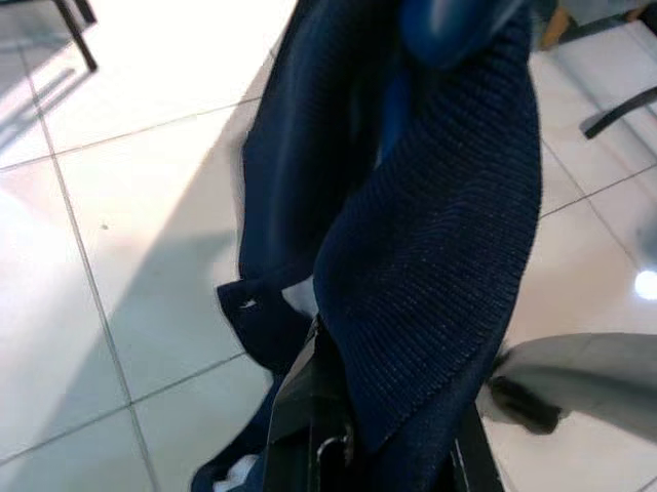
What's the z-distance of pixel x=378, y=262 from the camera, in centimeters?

6.1 centimeters

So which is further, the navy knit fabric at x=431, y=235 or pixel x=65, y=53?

pixel x=65, y=53

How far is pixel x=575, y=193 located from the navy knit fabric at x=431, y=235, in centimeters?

112.3 centimeters

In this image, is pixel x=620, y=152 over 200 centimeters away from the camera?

nope

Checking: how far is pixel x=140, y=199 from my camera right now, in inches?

32.6 inches

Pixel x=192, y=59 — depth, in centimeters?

95.4 centimeters

